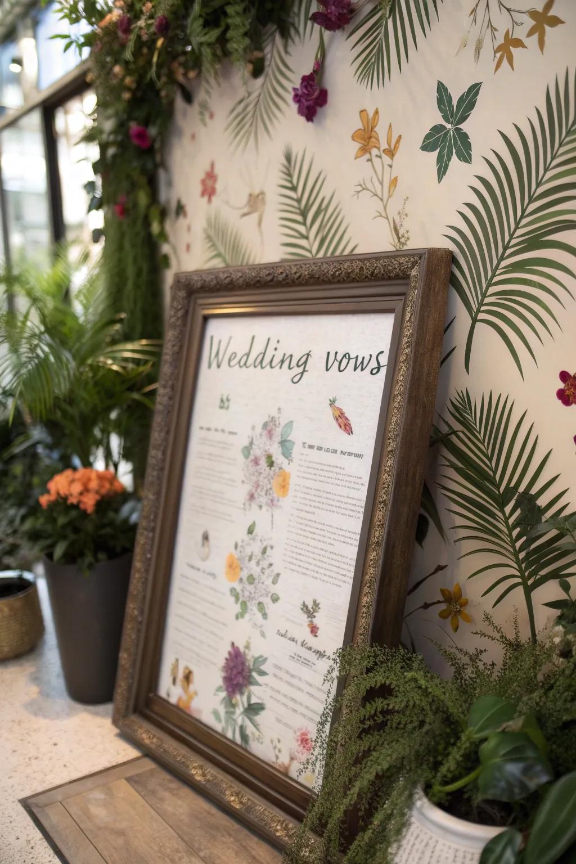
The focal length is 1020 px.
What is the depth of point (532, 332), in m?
1.466
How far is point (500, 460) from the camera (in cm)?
151.5
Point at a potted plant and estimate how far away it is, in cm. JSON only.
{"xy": [85, 572], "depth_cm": 190.8}
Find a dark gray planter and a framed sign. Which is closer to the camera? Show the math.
Dark gray planter: at (89, 624), depth ≈ 193.1 cm
Framed sign: at (274, 513), depth ≈ 165.1 cm
Depths: 165.1 < 193.1
Closer: framed sign
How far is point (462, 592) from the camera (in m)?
1.560
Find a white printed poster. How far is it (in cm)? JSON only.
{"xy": [272, 523], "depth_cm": 165.2}
